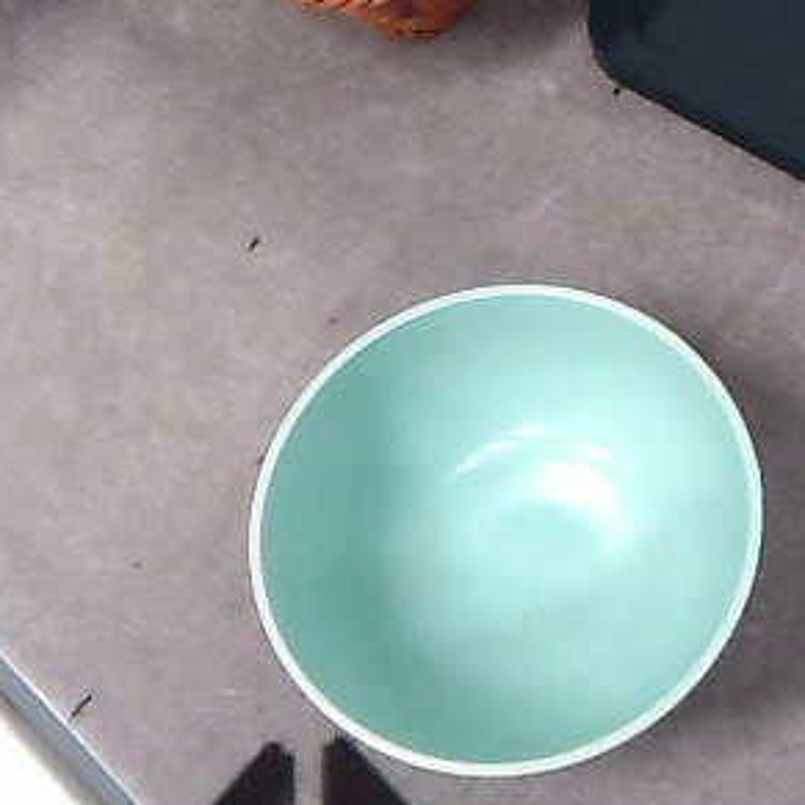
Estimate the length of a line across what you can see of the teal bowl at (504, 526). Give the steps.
Physical size ≈ 12.4 cm
Opposite edges: (250, 529), (759, 529)
Size in the image = 759 - 250 = 509 px
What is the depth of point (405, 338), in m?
0.327
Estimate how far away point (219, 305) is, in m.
0.405
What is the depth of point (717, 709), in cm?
31.1
